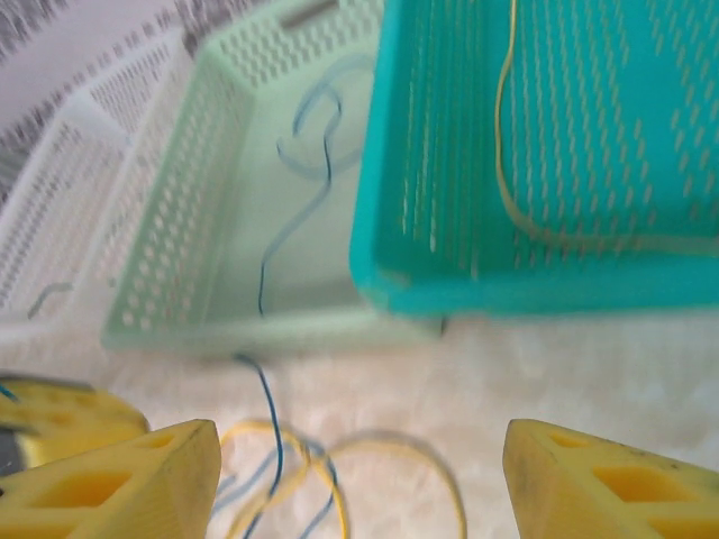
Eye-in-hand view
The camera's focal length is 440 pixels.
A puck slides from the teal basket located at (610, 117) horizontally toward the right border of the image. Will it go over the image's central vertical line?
no

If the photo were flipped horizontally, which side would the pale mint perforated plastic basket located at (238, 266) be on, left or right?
right

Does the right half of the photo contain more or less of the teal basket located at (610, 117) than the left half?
more

